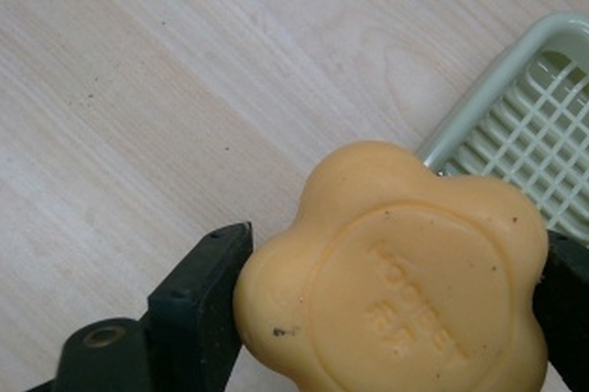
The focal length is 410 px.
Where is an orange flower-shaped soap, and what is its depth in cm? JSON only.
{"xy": [394, 295], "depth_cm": 7.3}
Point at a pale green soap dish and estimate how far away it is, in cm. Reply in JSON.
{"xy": [574, 128], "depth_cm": 18.1}
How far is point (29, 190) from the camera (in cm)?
15.7
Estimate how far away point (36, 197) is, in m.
0.157
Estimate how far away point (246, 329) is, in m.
0.076
